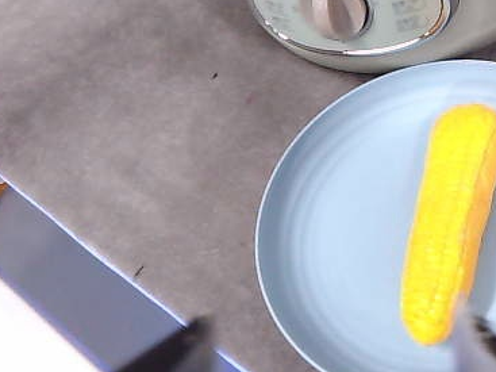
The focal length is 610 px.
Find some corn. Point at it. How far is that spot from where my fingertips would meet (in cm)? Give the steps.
Where the fingertips would meet: pixel (337, 328), depth ~ 13.4 cm
Corn: pixel (466, 152), depth ~ 31.2 cm
Ahead = object depth - fingertip depth = 31.2 - 13.4 = 17.8 cm
Right of the fingertips ~ 6.6 cm
Down from the fingertips ~ -5.6 cm
Distance = sqrt(ahead**2 + right**2 + down**2) = sqrt(17.8**2 + 6.6**2 + (-5.6)**2) = 19.8 cm
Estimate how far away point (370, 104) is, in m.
0.377
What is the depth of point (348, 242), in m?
0.348
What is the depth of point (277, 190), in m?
0.362
